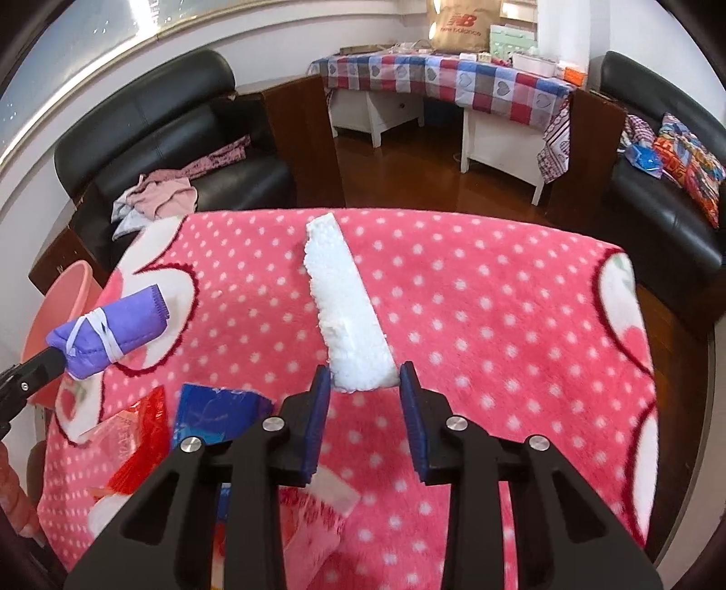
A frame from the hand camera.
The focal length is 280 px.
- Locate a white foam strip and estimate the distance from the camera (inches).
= (345, 309), 5.3 inches
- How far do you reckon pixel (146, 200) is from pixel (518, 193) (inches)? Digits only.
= 53.5
